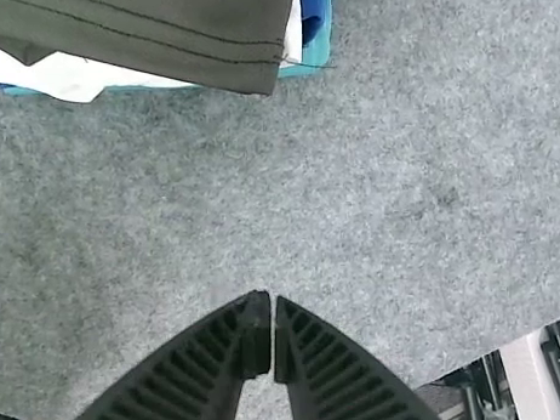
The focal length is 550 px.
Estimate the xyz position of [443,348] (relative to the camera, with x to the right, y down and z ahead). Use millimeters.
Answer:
(98, 83, 322)

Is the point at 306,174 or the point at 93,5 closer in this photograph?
the point at 93,5

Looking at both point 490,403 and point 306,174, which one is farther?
point 490,403

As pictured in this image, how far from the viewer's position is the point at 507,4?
300 millimetres

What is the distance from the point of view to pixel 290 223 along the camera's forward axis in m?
0.290

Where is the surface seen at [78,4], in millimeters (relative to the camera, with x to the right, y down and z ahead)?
(-65, -66, 181)

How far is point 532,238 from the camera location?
325 millimetres

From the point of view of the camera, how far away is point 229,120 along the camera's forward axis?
0.275 meters

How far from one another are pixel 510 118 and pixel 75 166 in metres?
0.236

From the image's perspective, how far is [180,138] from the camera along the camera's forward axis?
0.271 meters

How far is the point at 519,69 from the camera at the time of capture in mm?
308

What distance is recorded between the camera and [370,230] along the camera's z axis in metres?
0.301

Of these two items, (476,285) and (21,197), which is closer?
(21,197)

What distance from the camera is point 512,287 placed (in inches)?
12.87

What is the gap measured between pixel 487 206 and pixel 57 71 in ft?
0.773

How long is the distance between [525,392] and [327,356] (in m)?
1.178

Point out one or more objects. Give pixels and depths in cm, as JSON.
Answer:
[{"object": "grey table", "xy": [492, 170], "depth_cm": 31.3}]

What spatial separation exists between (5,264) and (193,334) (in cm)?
18.2
